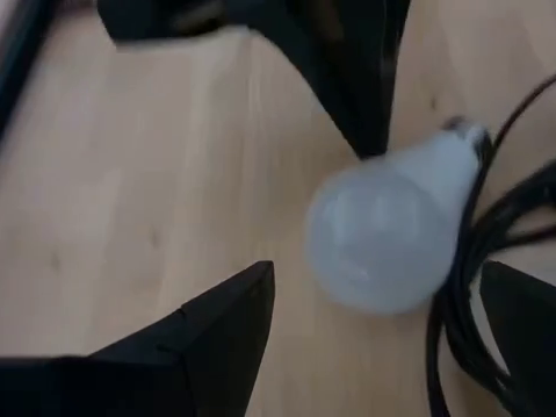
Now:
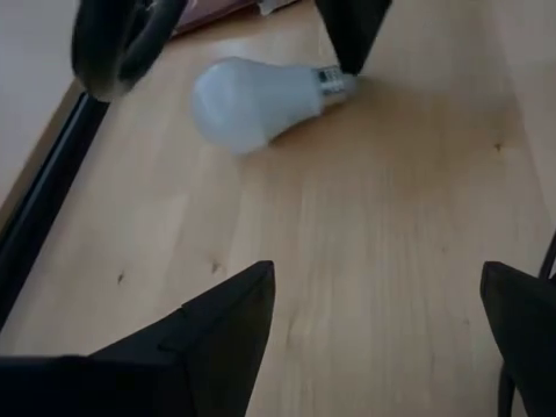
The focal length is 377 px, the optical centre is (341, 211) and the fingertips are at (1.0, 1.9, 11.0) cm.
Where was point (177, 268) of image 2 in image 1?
[116, 250]
